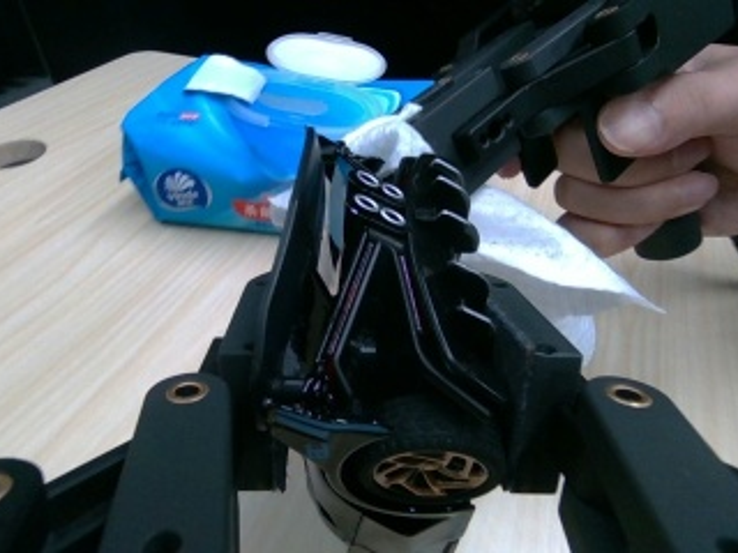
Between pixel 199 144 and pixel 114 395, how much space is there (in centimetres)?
14.4

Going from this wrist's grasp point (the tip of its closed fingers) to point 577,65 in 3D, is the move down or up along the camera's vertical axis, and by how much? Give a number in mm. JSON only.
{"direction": "up", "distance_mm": 62}

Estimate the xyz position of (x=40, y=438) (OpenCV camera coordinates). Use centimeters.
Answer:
(-13.9, 6.9, 20.0)

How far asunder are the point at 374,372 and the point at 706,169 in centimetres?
17.2

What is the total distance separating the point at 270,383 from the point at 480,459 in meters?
0.034

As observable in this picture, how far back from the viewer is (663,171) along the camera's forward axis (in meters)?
0.174

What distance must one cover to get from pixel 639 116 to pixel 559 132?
0.036 meters

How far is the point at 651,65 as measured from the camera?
0.450ft

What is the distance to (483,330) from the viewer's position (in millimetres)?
83

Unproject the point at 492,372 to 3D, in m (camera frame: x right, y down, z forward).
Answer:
(0.020, 0.015, 0.082)

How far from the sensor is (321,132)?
0.945 feet

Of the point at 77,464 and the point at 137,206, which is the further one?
the point at 137,206

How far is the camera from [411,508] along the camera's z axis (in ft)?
0.272

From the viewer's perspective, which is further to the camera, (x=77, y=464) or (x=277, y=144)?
(x=277, y=144)

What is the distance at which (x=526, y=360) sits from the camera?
0.074m

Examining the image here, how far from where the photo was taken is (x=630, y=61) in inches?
5.31

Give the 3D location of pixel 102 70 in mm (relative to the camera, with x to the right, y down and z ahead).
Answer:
(-284, -220, 511)

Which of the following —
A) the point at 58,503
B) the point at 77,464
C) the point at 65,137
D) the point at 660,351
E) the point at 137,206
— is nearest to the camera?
the point at 58,503

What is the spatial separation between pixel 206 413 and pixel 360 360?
0.080ft

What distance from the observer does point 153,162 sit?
0.282 meters

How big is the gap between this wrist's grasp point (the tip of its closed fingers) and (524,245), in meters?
0.051

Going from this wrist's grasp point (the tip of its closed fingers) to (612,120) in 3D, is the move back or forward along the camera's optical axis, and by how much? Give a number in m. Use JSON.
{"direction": "forward", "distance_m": 0.027}

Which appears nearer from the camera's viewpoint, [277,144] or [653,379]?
[653,379]

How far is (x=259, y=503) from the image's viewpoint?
0.188 metres

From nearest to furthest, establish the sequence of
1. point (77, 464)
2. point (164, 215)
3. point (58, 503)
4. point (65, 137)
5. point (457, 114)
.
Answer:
point (58, 503) < point (457, 114) < point (77, 464) < point (164, 215) < point (65, 137)

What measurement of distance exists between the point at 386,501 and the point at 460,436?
1.8 cm

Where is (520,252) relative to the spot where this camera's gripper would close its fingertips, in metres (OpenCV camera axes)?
(0.039, -0.014, 0.024)
